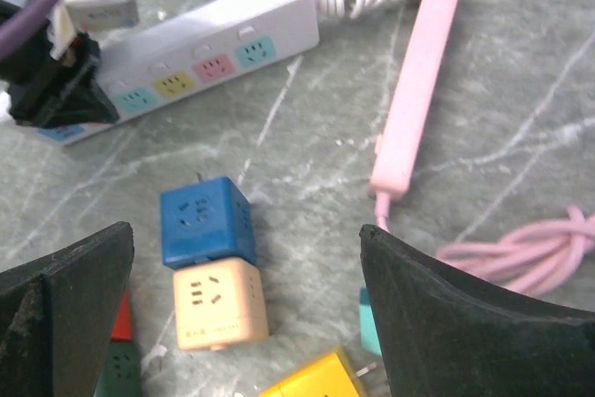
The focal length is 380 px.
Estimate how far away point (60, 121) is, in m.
0.34
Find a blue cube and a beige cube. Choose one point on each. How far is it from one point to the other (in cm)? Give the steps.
Blue cube: pixel (207, 228), depth ≈ 28.2 cm
Beige cube: pixel (220, 304), depth ≈ 26.9 cm
Gap across the image ≈ 5.3 cm
Depth gap = 28.2 - 26.9 = 1.3 cm
Distance = sqrt(gap across the image^2 + depth gap^2) = sqrt(5.3^2 + 1.3^2) = 5.5 cm
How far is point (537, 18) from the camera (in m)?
0.33
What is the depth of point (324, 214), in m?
0.33
